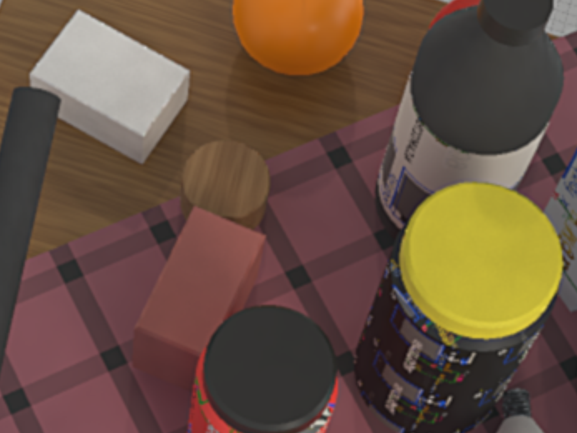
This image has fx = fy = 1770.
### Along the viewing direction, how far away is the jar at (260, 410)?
About 71.7 cm.

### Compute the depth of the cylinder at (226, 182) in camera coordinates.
About 87.2 cm.

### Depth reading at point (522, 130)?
About 77.6 cm.

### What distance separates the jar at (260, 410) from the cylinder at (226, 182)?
About 18.3 cm.

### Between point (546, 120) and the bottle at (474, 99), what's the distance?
About 4.1 cm.

